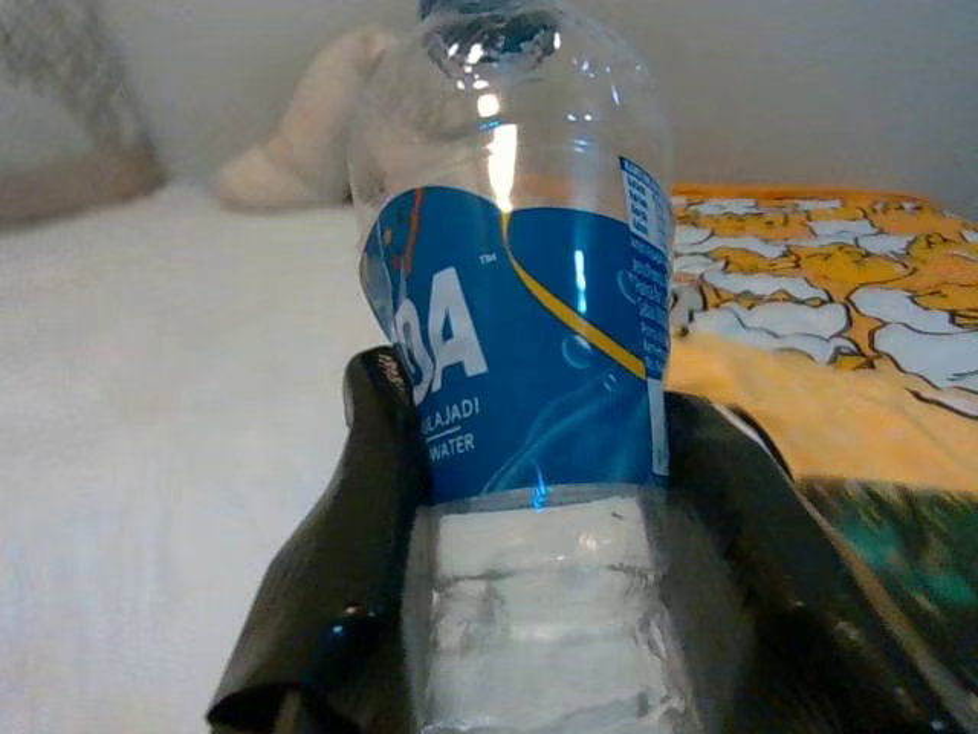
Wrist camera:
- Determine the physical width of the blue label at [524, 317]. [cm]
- 3.7 cm
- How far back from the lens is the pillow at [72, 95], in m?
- 1.130 m
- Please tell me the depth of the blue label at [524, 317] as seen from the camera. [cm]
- 7.9 cm
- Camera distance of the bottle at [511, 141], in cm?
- 8.9 cm
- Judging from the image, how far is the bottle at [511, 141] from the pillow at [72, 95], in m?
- 1.360 m
